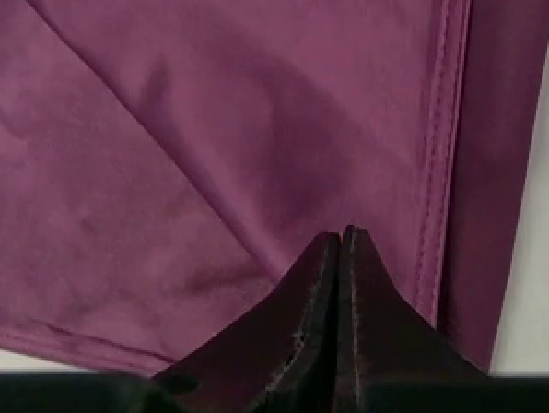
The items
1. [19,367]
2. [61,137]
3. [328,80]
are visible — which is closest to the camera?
[328,80]

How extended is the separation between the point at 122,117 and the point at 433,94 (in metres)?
0.099

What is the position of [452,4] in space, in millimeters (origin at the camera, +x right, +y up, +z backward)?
(44, 50, -174)

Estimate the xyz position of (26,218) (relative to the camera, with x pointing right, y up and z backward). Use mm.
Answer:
(-84, -3, -262)

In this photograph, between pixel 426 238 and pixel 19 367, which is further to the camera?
pixel 19 367

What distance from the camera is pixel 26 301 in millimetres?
277

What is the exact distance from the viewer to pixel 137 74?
21.8 cm

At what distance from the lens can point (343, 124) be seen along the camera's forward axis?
201 mm

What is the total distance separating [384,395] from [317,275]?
0.083 meters

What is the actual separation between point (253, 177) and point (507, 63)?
8.2 cm

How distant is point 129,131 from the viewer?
0.232 metres

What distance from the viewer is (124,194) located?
0.243 m

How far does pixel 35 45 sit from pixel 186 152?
59 millimetres

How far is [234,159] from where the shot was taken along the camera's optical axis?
0.217 meters

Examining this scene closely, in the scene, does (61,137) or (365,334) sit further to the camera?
(61,137)

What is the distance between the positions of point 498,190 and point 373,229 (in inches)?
1.52

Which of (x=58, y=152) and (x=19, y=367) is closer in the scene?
(x=58, y=152)

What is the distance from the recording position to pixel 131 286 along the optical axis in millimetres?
257

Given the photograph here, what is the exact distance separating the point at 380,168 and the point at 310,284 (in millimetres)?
94

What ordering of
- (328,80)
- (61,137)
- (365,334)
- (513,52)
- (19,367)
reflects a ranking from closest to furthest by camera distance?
(365,334), (513,52), (328,80), (61,137), (19,367)

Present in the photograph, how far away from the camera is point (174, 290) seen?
0.822ft

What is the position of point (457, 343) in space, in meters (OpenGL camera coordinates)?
(0.054, -0.040, -0.214)

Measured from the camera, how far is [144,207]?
9.52 inches
